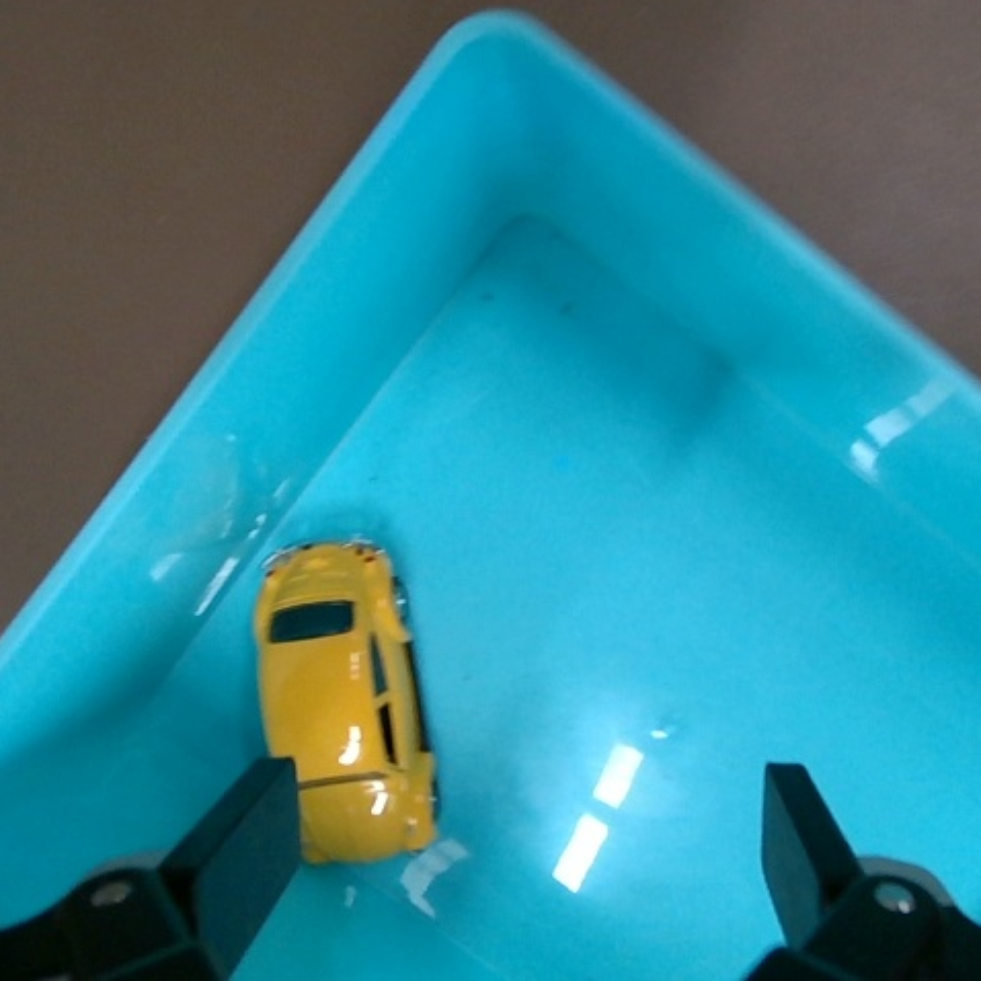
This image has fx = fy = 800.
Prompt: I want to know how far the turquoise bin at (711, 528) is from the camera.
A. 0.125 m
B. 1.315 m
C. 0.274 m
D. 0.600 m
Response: C

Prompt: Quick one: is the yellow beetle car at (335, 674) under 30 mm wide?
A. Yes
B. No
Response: B

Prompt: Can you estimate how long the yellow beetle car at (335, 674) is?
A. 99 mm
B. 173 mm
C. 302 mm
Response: A

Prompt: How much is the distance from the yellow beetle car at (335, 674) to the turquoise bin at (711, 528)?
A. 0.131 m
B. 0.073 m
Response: A

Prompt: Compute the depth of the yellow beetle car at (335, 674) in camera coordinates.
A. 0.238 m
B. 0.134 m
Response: A

